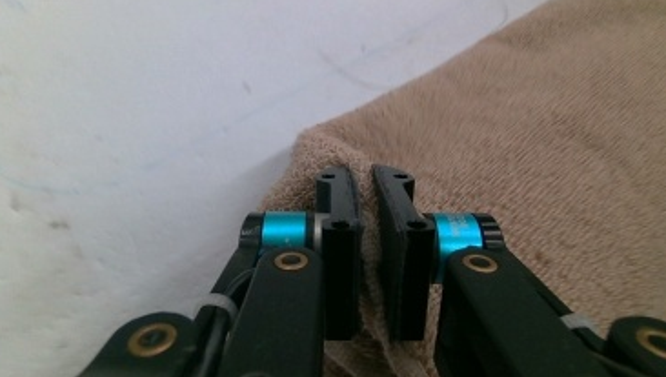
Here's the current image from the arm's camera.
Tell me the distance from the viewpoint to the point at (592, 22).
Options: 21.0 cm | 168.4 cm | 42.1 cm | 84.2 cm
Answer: 21.0 cm
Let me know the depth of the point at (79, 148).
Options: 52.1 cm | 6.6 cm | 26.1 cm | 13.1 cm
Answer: 13.1 cm
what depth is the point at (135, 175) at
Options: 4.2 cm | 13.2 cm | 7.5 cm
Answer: 13.2 cm
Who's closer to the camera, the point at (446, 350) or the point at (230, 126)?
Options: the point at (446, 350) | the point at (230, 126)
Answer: the point at (446, 350)
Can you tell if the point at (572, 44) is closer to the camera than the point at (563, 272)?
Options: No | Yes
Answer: No
